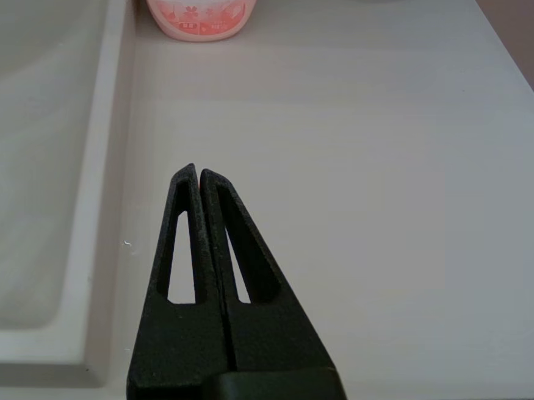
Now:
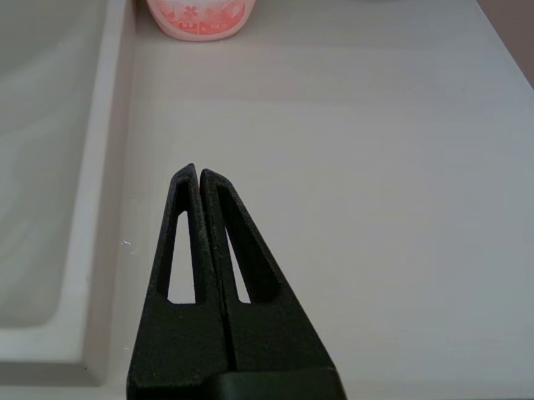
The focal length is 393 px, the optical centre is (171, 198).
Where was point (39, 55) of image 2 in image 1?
[39, 56]
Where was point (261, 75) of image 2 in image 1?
[261, 76]
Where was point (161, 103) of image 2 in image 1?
[161, 103]
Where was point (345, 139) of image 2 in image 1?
[346, 139]
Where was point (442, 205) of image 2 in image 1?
[443, 206]
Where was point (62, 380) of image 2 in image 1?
[63, 381]
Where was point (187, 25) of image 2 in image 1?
[188, 26]
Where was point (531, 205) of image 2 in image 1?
[531, 206]
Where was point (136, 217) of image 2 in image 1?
[137, 218]
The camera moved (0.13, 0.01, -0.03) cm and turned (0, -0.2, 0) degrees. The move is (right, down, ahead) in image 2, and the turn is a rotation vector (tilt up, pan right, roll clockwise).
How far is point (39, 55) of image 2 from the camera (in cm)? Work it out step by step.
Match in image 1: (39, 56)
Lens distortion: small
Corrected for the turn = (39, 56) rotated by (0, 0.2, 0) degrees = (41, 56)
Disparity in x = 41 - 39 = 2 px, too small to triangulate
Depth ~ 39.9 cm
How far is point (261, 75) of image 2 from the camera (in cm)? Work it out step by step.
Match in image 1: (261, 76)
Lens distortion: small
Corrected for the turn = (261, 76) rotated by (0, 0.2, 0) degrees = (262, 76)
Disparity in x = 262 - 261 = 1 px, too small to triangulate
Depth ~ 36.2 cm
